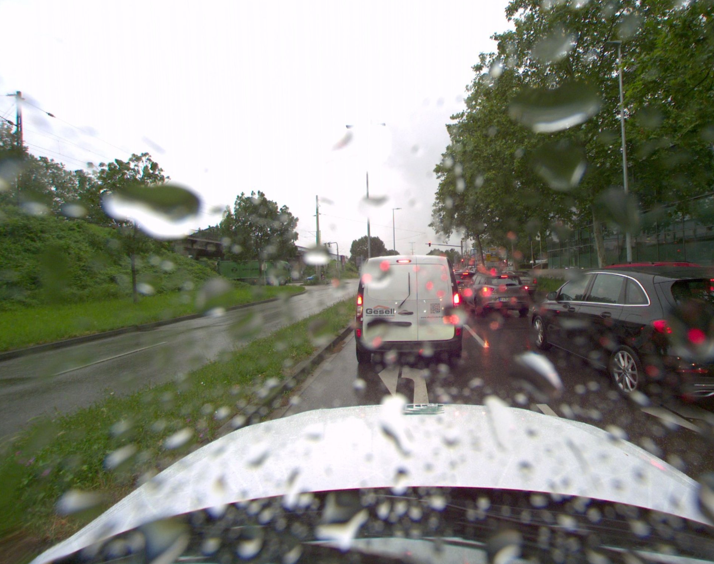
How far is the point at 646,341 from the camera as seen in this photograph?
3.44 metres

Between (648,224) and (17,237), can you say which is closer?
(17,237)

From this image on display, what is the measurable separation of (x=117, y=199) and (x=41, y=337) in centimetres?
817

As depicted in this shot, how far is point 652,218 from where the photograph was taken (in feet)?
105

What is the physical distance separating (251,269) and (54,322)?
40.3 metres

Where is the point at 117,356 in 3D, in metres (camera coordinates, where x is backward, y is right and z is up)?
(-8.92, -5.14, -1.60)

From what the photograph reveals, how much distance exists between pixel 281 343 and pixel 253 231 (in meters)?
28.9

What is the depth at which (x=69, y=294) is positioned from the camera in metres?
19.4

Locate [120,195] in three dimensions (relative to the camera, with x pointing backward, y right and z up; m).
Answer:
(-17.71, -10.27, 3.86)

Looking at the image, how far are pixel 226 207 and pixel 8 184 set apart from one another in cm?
5330

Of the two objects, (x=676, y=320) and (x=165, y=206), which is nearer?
(x=676, y=320)

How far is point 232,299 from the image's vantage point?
21900 mm

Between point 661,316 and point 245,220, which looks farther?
point 245,220

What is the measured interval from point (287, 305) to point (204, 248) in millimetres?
36420

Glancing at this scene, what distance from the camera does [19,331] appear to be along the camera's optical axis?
38.3 ft

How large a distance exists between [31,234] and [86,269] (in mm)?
3709

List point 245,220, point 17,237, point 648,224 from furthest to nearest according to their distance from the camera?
point 648,224, point 245,220, point 17,237

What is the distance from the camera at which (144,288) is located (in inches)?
970

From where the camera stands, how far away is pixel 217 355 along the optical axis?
709cm

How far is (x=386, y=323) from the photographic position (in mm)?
5614

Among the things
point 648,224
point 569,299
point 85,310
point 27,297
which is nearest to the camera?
point 569,299

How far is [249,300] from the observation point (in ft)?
74.2

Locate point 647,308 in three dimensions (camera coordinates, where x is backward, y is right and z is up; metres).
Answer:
(-3.45, 3.13, -0.29)
